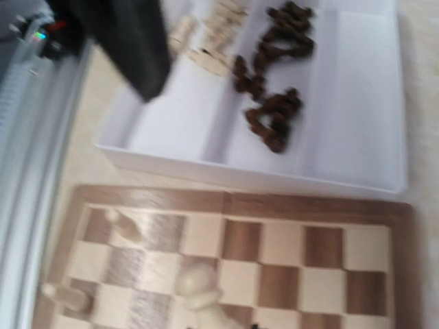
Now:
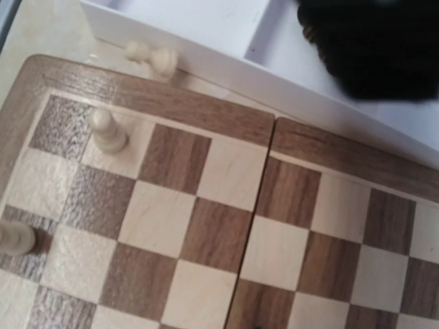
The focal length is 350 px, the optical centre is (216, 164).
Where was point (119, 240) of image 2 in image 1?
[137, 288]
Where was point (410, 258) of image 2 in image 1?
[344, 271]
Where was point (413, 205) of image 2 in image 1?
[340, 231]
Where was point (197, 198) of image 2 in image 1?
[183, 255]
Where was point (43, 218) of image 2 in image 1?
[91, 282]
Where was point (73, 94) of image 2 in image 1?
[101, 205]
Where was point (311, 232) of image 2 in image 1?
[260, 264]
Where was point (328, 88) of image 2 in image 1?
[274, 163]
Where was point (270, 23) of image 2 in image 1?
[227, 128]
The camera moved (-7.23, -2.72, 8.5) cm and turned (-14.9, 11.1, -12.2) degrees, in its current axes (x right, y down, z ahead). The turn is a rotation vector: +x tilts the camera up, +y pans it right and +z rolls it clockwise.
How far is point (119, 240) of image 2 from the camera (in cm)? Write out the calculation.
Match in image 1: (137, 288)
Lens distortion: too large to triangulate
Depth ≈ 15.8 cm
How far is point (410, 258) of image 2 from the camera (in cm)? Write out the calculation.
Match in image 1: (344, 271)
Lens distortion: too large to triangulate
Depth ≈ 17.0 cm
